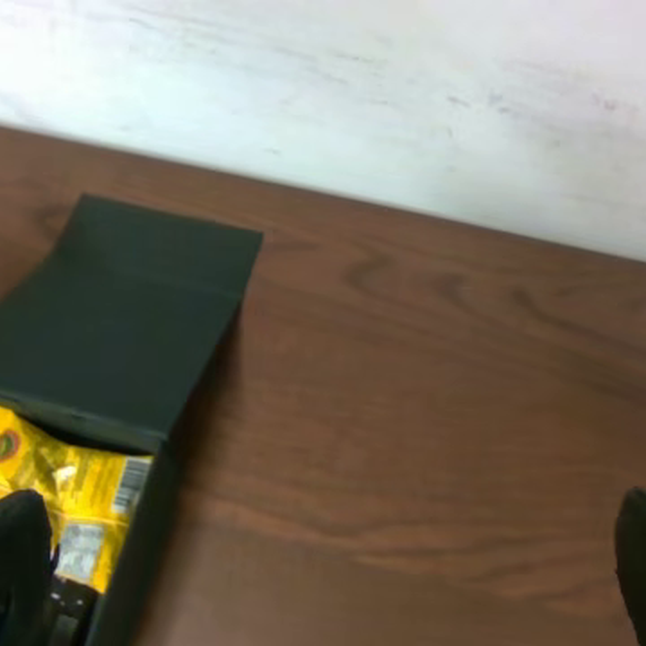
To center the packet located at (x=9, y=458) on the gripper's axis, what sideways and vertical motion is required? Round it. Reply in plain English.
Move 25 centimeters left and 21 centimeters down.
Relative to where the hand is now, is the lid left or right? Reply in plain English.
Left, as far as I can tell.
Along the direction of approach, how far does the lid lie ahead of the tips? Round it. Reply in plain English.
About 36 centimeters along the axis.
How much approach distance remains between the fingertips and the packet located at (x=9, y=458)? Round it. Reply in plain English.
Around 29 centimeters forward.
